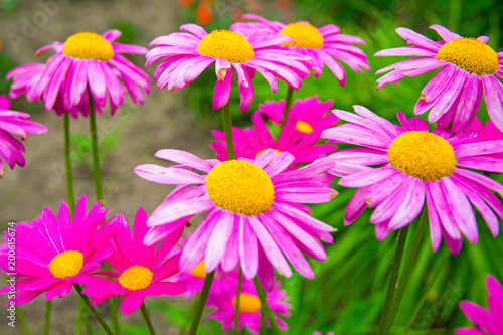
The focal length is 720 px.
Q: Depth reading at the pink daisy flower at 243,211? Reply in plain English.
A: In camera coordinates, the pink daisy flower at 243,211 has a depth of 22.6 cm.
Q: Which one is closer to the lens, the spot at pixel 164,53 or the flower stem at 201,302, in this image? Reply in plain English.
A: In the comparison between the spot at pixel 164,53 and the flower stem at 201,302, the closer to the camera is the flower stem at 201,302.
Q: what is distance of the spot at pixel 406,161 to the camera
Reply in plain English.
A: Measured from the camera, the spot at pixel 406,161 is 23.4 cm away.
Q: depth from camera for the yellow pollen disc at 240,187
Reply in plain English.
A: From the viewpoint of this photo, the yellow pollen disc at 240,187 is 22.7 cm away.
